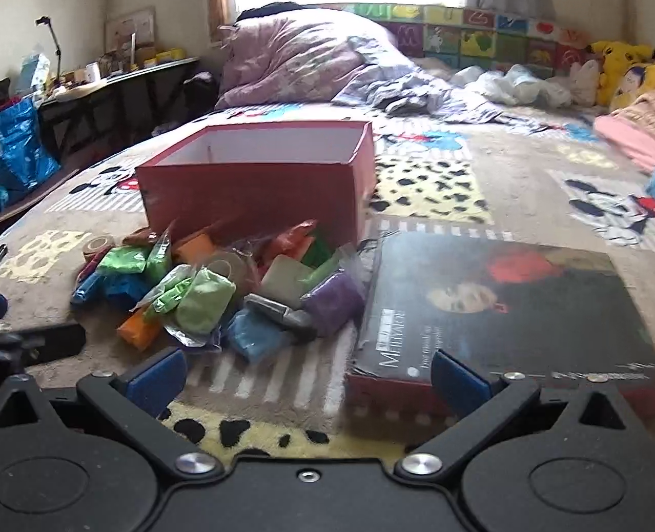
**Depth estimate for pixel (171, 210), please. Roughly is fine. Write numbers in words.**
forty-four centimetres

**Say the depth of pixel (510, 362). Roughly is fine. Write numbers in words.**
twenty-five centimetres

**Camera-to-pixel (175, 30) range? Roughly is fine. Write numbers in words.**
one hundred seventy centimetres

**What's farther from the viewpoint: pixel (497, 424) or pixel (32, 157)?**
pixel (32, 157)

